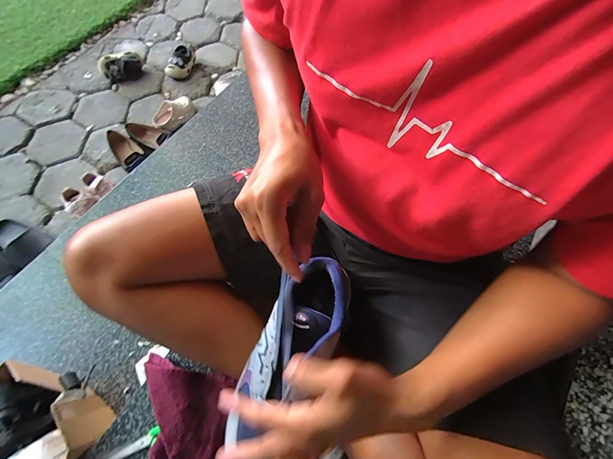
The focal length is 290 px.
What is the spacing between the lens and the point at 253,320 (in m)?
0.44

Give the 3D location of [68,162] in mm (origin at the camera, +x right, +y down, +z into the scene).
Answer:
(-855, -241, 1040)

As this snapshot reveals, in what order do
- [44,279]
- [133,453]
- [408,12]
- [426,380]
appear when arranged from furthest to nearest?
[44,279], [133,453], [426,380], [408,12]

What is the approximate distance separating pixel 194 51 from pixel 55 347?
3.899ft

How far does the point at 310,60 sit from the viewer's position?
26.0 centimetres

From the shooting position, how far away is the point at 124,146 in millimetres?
1029

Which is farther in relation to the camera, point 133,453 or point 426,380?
point 133,453

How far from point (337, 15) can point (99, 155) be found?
1.14 meters

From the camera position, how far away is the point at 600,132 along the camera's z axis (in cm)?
16.1

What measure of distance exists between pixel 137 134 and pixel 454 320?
1.14 m

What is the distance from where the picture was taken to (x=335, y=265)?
386mm

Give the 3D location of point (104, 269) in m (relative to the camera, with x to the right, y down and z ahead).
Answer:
(-0.255, 0.050, 0.365)

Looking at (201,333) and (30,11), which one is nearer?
(201,333)

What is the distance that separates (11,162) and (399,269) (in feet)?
4.44

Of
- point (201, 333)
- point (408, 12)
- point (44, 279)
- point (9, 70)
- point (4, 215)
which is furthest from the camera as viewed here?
point (9, 70)

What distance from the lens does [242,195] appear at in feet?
0.87

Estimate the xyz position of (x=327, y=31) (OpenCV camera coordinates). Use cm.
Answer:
(1.6, -15.5, 22.6)

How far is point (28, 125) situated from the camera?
1.08 metres

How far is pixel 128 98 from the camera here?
3.747 feet

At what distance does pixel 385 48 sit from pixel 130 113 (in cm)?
122.3

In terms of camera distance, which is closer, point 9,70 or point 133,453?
point 133,453

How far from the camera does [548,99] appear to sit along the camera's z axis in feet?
0.55

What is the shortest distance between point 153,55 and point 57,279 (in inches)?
39.85
